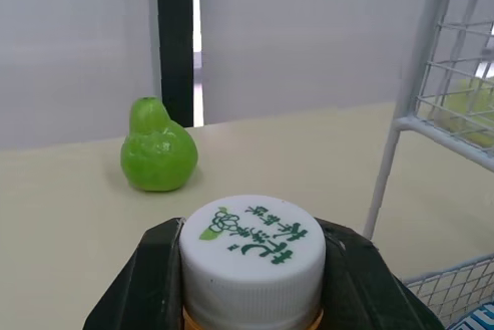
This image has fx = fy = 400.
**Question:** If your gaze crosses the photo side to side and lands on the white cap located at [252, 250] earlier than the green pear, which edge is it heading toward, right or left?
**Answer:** Left

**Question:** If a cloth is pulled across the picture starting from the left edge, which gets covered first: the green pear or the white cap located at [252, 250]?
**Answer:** The green pear

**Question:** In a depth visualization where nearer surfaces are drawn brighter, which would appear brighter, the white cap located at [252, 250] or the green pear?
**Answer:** The white cap

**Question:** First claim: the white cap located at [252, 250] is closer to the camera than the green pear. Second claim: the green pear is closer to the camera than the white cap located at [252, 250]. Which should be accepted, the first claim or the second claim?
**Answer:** The first claim

